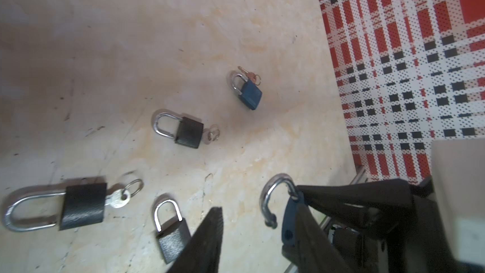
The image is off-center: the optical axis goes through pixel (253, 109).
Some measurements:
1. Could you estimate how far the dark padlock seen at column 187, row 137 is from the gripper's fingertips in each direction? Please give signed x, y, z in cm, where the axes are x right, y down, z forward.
(-8.6, -1.9, 13.9)
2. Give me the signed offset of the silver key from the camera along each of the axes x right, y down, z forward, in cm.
(-13.7, 8.3, 18.3)
